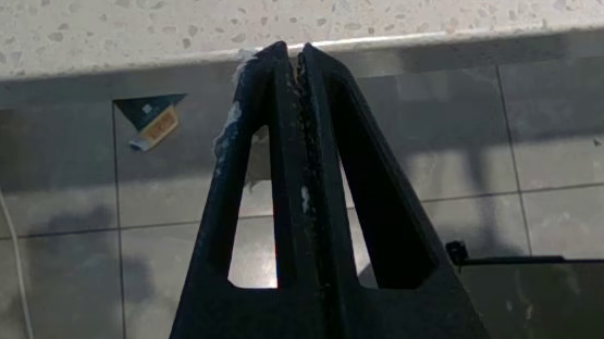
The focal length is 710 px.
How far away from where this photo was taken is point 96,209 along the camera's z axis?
1.052 metres

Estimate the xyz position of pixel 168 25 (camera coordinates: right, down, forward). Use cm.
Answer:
(-4.7, -5.0, 23.8)

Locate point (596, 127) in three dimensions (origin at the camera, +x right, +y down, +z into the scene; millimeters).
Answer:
(451, -68, 1141)

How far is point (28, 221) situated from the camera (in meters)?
1.042

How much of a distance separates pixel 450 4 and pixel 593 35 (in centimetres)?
5.5

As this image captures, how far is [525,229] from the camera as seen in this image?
110.1 centimetres

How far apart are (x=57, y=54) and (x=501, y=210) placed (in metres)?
0.953

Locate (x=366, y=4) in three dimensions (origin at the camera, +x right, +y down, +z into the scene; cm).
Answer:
(2.2, -5.8, 24.5)

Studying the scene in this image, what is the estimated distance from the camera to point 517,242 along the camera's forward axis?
1.097 meters

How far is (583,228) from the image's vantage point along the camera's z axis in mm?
1110

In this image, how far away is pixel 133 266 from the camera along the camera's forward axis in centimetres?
104.3

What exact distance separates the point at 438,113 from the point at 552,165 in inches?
7.39

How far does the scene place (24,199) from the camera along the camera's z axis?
1047 mm

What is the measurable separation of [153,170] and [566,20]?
0.879 meters

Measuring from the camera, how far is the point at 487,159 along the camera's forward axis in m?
1.115

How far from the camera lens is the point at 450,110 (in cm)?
112.2
